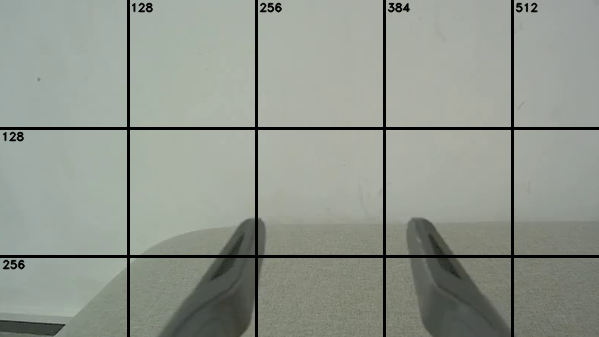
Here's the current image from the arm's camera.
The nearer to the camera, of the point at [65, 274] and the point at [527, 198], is the point at [527, 198].
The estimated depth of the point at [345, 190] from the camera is 24.2 inches.
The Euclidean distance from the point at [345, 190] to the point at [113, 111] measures 15.6 inches.
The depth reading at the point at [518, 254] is 13.0 inches.
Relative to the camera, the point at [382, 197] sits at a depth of 23.8 inches.
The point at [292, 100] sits 22.2 inches from the camera.
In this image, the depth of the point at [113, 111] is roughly 24.8 inches.
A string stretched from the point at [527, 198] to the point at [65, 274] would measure 35.9 inches.
